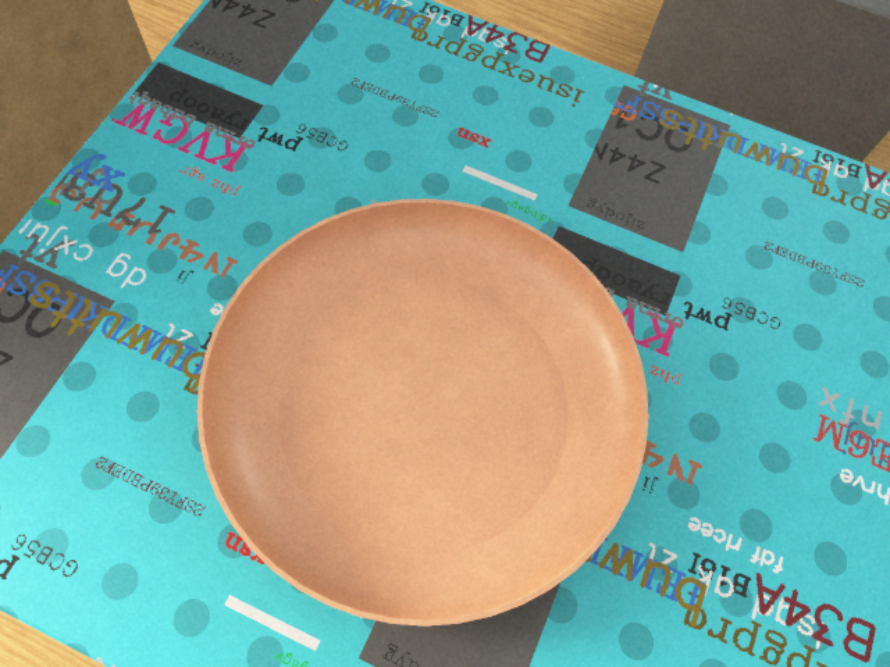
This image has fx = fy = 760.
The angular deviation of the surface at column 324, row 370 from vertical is 90°.
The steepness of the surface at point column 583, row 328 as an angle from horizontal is 32°.
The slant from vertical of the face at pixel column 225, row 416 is 50°.
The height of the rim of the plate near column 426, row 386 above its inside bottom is 3.5 cm.
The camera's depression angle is 65°.
